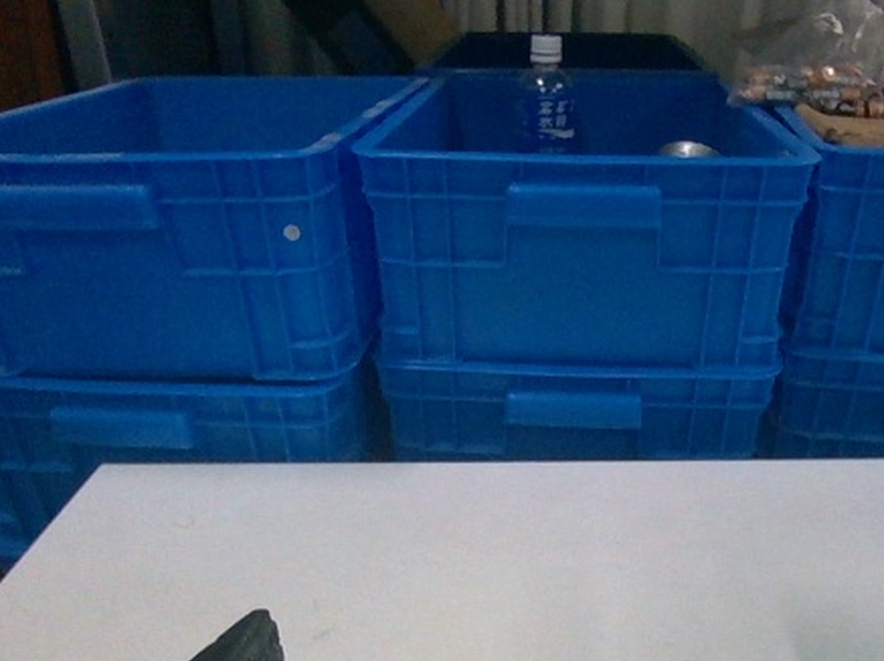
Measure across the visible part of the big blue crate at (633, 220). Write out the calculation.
Actual size ≈ 29.1 cm
Edges: (375, 220), (793, 220)
Size in the image = 793 - 375 = 418 px
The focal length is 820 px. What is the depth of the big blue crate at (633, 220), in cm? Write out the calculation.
Depth = focal length × actual size / size in the image = 820 × 29.1 / 418 = 57.1 cm
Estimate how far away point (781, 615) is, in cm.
46.5
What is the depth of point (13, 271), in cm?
54.9
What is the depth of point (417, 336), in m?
0.614
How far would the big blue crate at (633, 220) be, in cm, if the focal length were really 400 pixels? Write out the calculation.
Depth = focal length × actual size / size in the image = 400 × 29.1 / 418 = 27.8 cm
